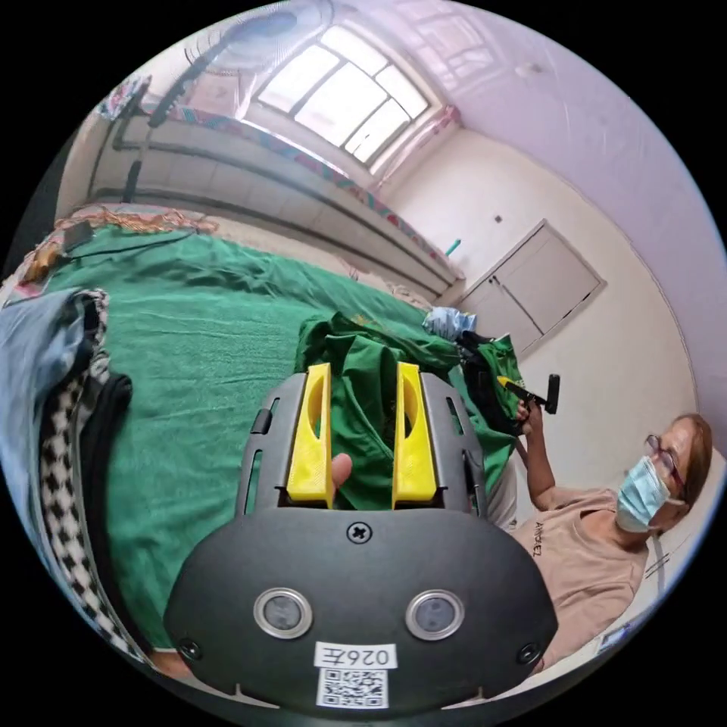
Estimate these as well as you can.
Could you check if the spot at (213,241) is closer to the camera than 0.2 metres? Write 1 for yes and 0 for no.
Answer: 0
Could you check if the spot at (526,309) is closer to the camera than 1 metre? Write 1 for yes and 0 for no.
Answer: 0
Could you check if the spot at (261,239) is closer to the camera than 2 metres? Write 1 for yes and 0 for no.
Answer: 1
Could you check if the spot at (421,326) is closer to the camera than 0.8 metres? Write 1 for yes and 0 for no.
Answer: 0
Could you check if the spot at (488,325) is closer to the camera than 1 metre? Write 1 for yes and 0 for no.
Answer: 0
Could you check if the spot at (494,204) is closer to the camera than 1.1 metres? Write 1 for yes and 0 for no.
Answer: 0
